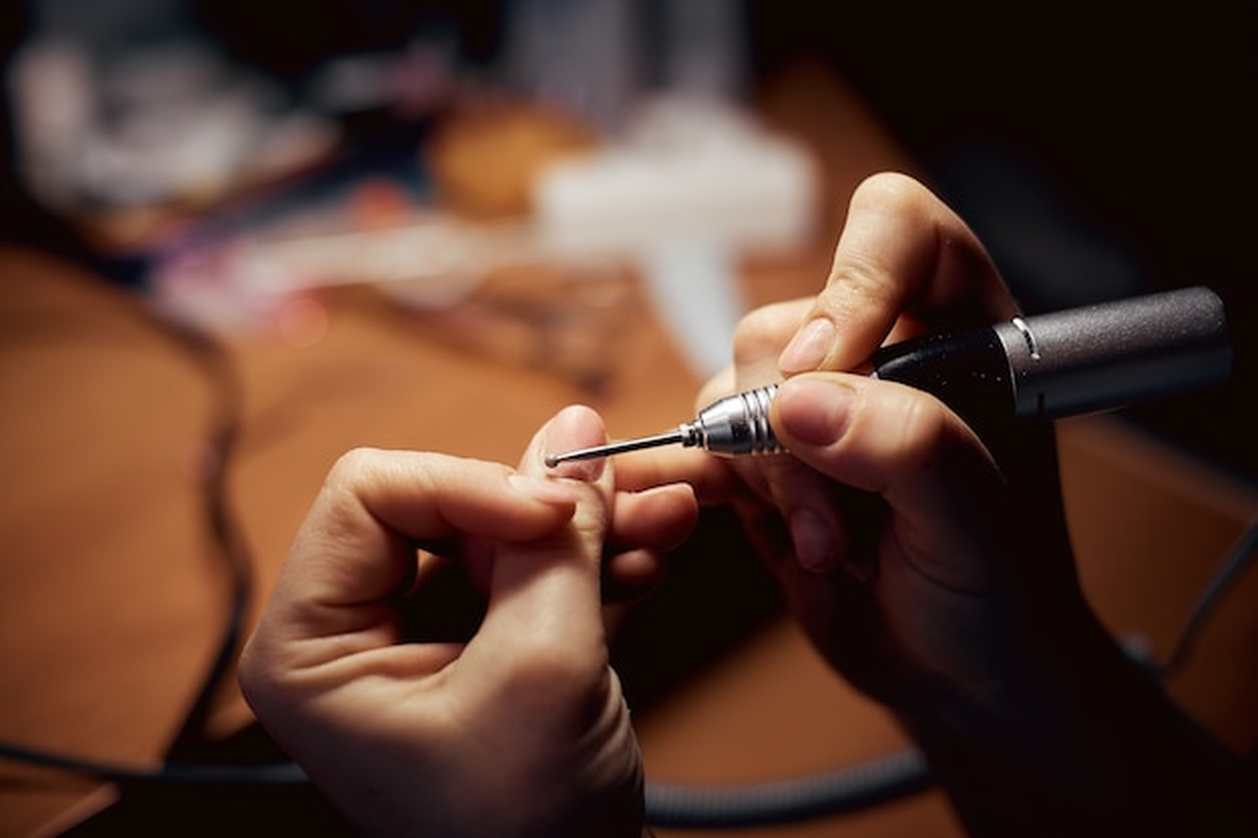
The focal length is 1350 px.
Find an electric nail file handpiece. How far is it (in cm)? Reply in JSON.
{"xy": [1011, 372], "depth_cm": 29.5}
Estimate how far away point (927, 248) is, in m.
0.32
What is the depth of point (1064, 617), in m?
0.33
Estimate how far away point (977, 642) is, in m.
0.33
